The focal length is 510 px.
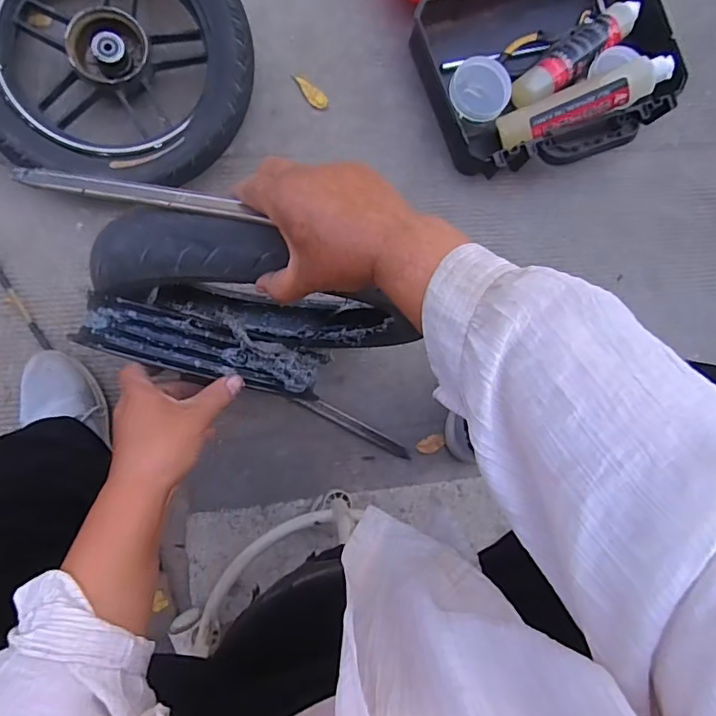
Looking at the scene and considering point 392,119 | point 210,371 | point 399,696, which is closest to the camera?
point 399,696

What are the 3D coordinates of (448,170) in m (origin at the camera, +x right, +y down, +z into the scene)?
(0.136, -0.284, 0.774)

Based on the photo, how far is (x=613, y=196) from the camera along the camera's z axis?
2.625 feet

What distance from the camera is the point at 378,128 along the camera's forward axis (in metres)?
0.750

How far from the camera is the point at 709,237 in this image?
845mm

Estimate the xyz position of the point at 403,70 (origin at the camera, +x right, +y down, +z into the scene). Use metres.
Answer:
(0.068, -0.425, 0.758)

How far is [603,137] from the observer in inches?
28.82

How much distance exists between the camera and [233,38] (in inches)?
24.79

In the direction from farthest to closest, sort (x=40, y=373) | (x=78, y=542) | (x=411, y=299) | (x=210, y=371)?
1. (x=40, y=373)
2. (x=210, y=371)
3. (x=78, y=542)
4. (x=411, y=299)

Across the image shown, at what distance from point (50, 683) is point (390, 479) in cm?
52.0

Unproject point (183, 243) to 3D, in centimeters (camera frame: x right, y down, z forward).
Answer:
(-12.7, -8.4, 37.5)

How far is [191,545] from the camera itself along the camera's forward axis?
68.8 cm

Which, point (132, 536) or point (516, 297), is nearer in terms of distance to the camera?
point (516, 297)

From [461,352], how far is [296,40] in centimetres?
68.0

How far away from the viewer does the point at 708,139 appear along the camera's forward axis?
846mm

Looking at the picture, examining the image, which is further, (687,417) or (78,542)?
(78,542)

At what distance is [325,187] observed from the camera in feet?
1.049

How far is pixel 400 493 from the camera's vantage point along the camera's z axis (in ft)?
2.450

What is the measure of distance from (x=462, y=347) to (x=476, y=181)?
585mm

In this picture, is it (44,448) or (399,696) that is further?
(44,448)

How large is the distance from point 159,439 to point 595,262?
0.710 m

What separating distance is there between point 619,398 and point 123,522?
11.91 inches

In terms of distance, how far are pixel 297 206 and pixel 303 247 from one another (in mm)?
25
